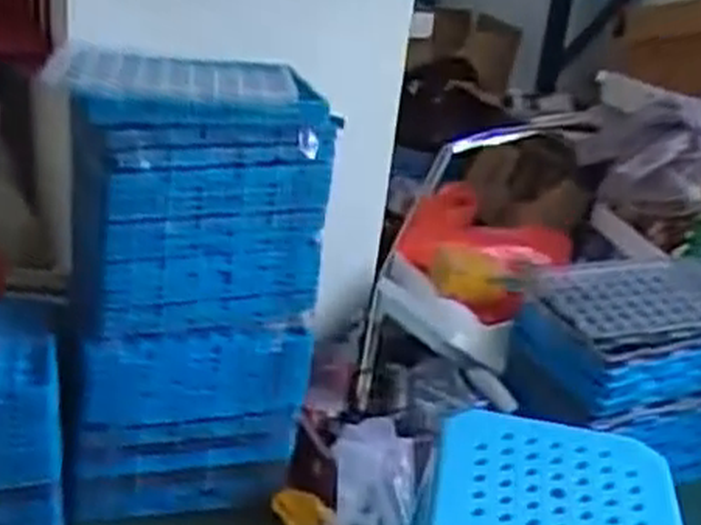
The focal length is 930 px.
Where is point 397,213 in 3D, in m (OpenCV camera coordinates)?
(0.121, -0.127, 2.402)

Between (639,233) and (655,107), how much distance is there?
0.305 metres

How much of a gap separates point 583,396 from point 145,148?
93.6cm

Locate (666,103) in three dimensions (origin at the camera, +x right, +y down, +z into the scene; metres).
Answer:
(0.746, -0.377, 2.175)

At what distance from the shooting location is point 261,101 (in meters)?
1.474

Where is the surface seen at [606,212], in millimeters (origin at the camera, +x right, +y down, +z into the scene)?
(636, -125, 2289)

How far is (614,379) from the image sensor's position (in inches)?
66.73

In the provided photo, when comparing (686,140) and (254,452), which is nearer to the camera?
(254,452)

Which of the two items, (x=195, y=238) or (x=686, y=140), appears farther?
(x=686, y=140)

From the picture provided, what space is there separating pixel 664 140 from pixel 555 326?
625mm

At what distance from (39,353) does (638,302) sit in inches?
43.25

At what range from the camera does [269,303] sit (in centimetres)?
159.2

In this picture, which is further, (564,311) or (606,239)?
(606,239)

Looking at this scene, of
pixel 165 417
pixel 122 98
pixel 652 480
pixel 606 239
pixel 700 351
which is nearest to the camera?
pixel 652 480

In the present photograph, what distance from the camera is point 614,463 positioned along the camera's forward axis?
111.3 cm

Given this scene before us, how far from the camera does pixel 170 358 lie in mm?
1531

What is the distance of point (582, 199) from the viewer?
2.329 metres

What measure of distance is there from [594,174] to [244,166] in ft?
3.574

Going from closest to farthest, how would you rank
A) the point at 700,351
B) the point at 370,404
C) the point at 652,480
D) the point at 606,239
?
1. the point at 652,480
2. the point at 700,351
3. the point at 370,404
4. the point at 606,239

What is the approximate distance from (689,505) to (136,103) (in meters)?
1.375

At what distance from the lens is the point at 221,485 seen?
164.5 cm

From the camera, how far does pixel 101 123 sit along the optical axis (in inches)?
54.36

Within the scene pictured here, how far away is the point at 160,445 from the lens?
1.582 meters
